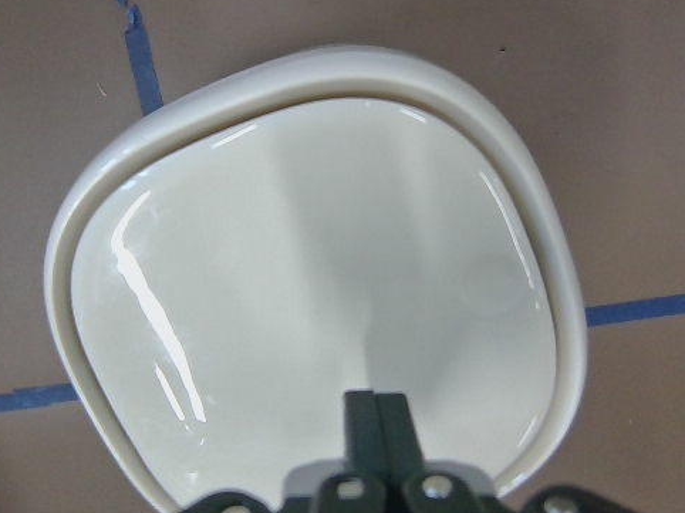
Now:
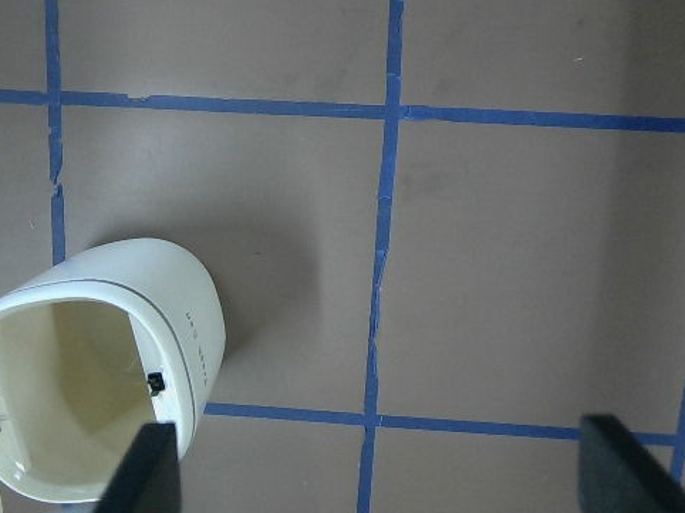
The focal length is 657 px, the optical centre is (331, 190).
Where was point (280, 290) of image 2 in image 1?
[552, 108]
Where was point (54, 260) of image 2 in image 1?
hidden
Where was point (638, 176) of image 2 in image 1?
out of view
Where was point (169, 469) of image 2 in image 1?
on the gripper
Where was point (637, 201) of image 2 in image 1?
out of view
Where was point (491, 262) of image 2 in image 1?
out of view
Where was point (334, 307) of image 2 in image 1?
[650, 116]
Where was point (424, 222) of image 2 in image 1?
out of view
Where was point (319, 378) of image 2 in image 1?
[635, 247]
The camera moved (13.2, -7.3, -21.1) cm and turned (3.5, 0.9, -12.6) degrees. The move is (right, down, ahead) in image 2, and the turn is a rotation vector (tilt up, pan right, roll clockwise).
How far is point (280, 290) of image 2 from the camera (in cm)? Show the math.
Match in image 1: (552, 108)
Lens distortion: small
With the camera's turn undone = (552, 108) rotated by (-3.5, -0.9, 12.6) degrees = (548, 197)
Shift in x = 548 - 280 = 268 px
Pixels from centre = 548 - 331 = 217 px
Depth = (focal length * move right - pixels from centre * move ahead) / shift = (657 * 13.2 - 217 * (-21.1)) / 268 = (8672.4 - (-4578.7)) / 268 = 13251.1 / 268 = 49.4 cm
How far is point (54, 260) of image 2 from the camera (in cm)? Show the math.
Match in image 1: hidden, so can't triangulate
Depth by eye ~ 50.1 cm
